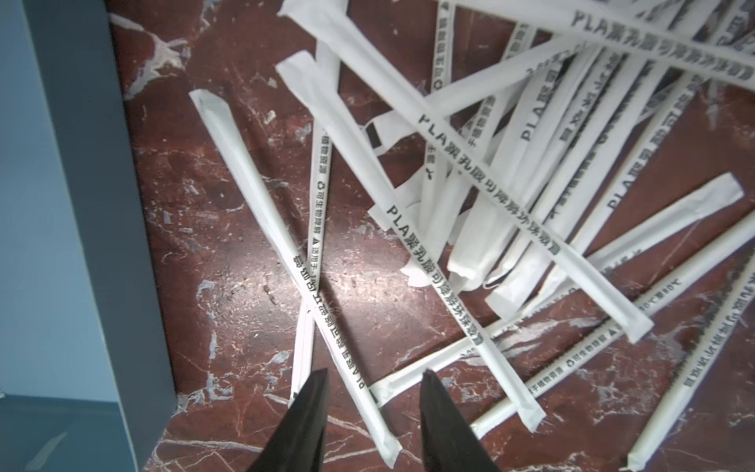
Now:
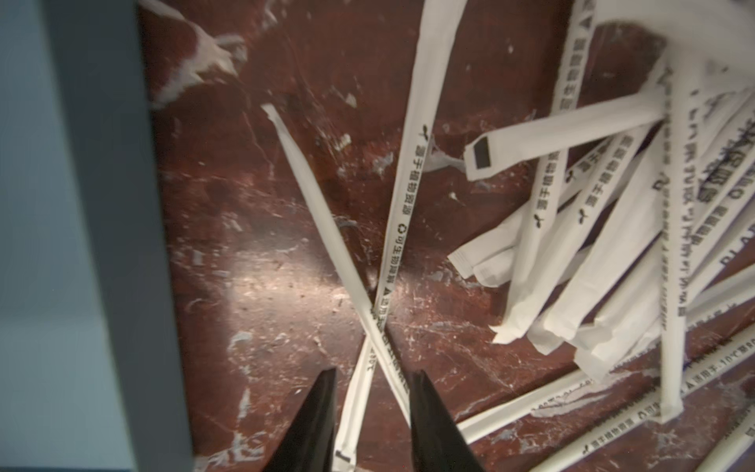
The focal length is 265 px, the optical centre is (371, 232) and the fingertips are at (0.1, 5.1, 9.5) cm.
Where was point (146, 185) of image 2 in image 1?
[123, 160]
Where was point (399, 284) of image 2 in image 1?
[329, 237]
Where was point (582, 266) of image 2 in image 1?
[472, 211]
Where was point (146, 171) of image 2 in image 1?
[123, 149]
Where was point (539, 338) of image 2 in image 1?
[453, 283]
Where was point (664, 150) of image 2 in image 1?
[528, 105]
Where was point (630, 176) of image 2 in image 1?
[506, 130]
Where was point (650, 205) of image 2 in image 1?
[523, 153]
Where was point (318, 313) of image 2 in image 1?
[266, 264]
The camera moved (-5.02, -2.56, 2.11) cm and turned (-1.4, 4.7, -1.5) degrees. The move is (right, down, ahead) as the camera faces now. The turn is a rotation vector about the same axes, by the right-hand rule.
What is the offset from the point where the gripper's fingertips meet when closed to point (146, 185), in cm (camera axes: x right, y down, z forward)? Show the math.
In image 1: (123, 160)
Lens distortion: small
Without the rotation = (123, 160) rotated by (1.4, -4.7, 1.5) degrees = (79, 139)
Disparity in x = 79 - 146 = -67 px
Pixels from centre = 79 - 371 = -292 px
Depth = (focal length * move right - pixels from centre * move ahead) / disparity = (265 * (-5.02) - (-292) * 2.11) / (-67) = (-1330.3 - (-616.12)) / (-67) = -714.18 / (-67) = 10.7 cm
Right of the camera = (x - centre x) * depth / focal length = (146 - 371) * 10.7 / 265 = -9.1 cm
Down from the camera = (y - centre y) * depth / focal length = (185 - 232) * 10.7 / 265 = -1.9 cm
Offset = (right, down, depth) - fingertips = (-9.1, -1.9, 10.7) - (0.1, 5.1, 9.5) = (-9.2, -7.0, 1.2) cm
Between the fingers? no
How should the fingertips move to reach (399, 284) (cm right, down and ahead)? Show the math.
In image 1: (329, 237)
Lens distortion: small
Without the rotation = (329, 237) rotated by (1.4, -4.7, 1.5) degrees = (306, 229)
Disparity in x = 306 - 399 = -93 px
Pixels from centre = 306 - 371 = -65 px
Depth = (focal length * move right - pixels from centre * move ahead) / disparity = (265 * (-5.02) - (-65) * 2.11) / (-93) = (-1330.3 - (-137.15)) / (-93) = -1193.15 / (-93) = 12.8 cm
Right of the camera: about 1.4 cm
Down from the camera: about 2.3 cm
Offset = (right, down, depth) - fingertips = (1.4, 2.3, 12.8) - (0.1, 5.1, 9.5) = (1.3, -2.8, 3.3) cm
Between the fingers? no
